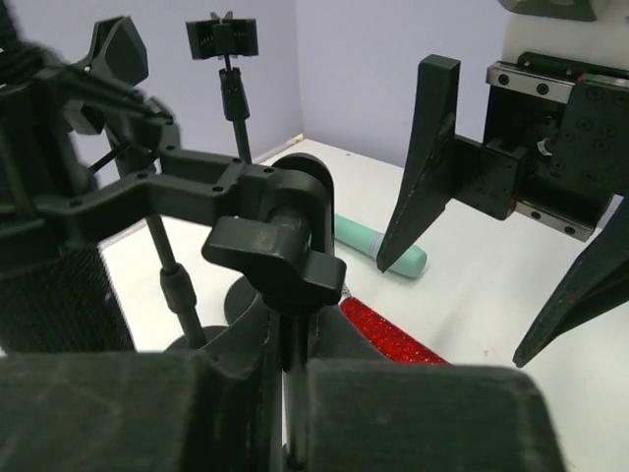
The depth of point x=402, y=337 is 38.9 centimeters.
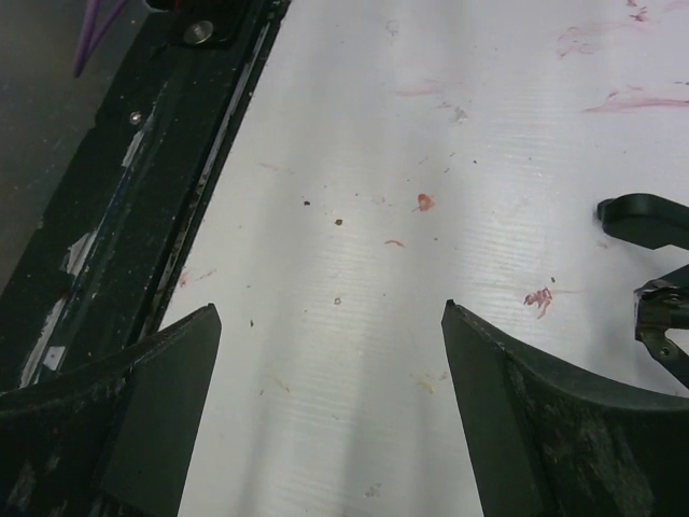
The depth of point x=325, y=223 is 28.7 centimeters.
